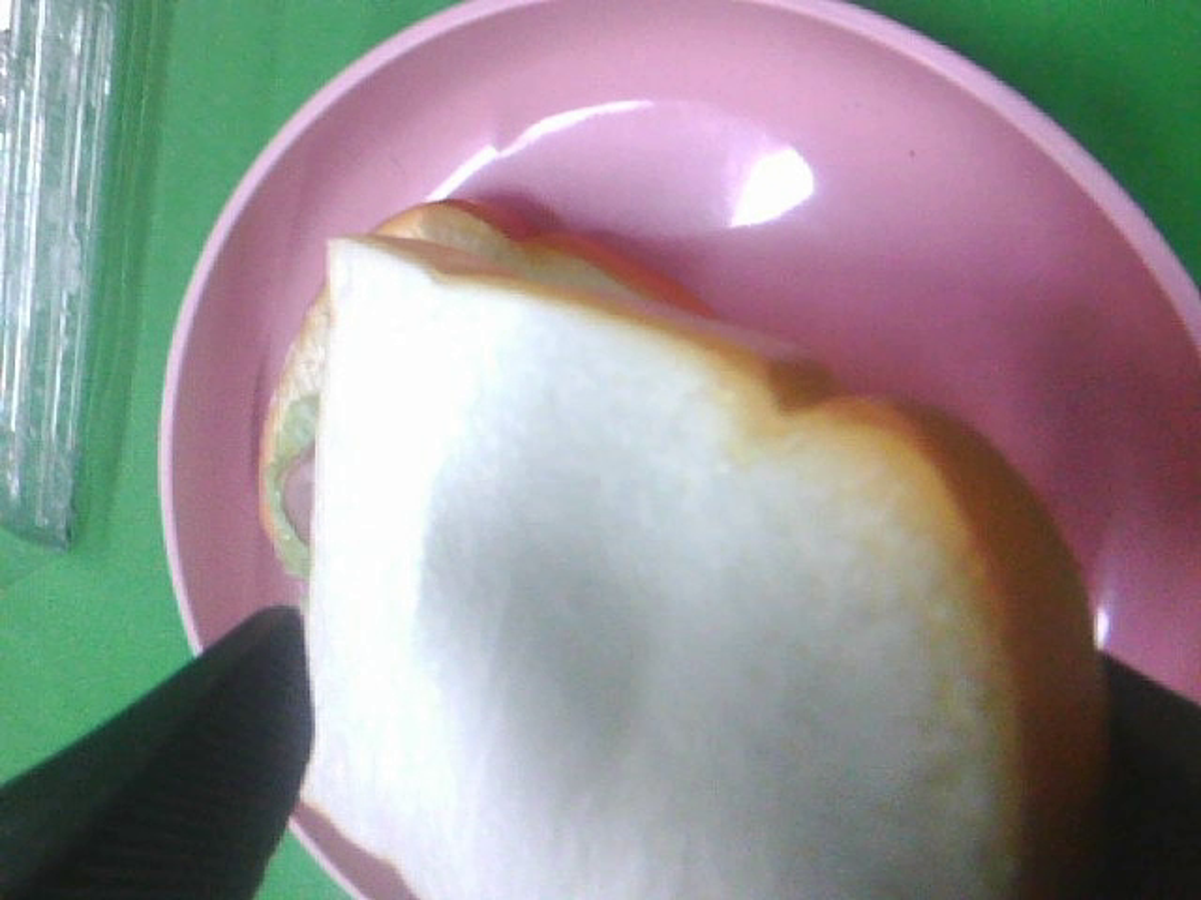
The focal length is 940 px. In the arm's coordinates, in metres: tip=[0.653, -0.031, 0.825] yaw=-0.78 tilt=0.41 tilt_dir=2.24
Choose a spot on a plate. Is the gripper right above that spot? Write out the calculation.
Plate: pixel (860, 197)
Spot straight below the gripper: (743, 466)
Error right in the image ≈ 0.017 m
Error up in the image ≈ 0.052 m
Image right, in the arm's axes = (cos(yaw), sin(yaw)) = (cos(-0.78), sin(-0.78)) = (0.711, -0.703)
Image up, in the arm's axes = (-sin(yaw), cos(yaw)) = (0.703, 0.711)
Move = error right × image right + error up × image up = 0.017 × (0.711, -0.703) + 0.052 × (0.703, 0.711) = (0.049, 0.025) m
Goal = tip + move = (0.653, -0.031) + (0.049, 0.025) = (0.702, -0.006) m
Length of the move = √(0.049² + 0.025²) = 0.055 m
Lined up (within 0.02 m)? 0.055 ≥ 0.02, so no
